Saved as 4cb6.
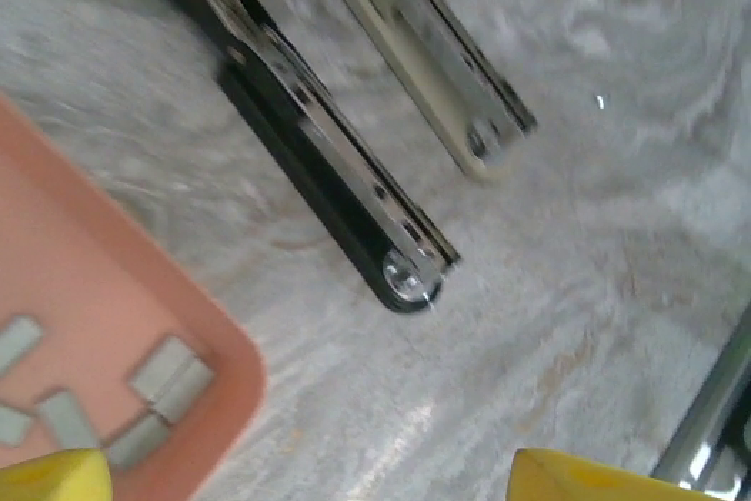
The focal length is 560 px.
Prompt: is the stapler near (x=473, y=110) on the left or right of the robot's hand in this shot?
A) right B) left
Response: A

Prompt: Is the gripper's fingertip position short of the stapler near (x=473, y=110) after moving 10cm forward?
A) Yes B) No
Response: A

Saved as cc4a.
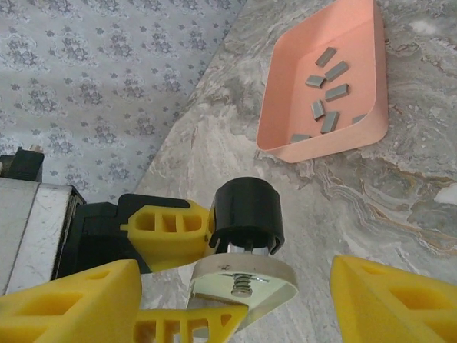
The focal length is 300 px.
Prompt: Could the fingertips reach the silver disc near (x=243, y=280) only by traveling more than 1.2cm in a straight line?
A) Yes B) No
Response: A

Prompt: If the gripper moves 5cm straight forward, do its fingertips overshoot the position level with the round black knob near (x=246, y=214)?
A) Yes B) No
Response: A

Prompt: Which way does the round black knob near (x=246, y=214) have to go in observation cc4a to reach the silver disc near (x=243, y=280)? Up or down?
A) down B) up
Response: A

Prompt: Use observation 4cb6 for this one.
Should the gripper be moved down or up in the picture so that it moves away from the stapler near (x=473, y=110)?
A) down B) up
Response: A

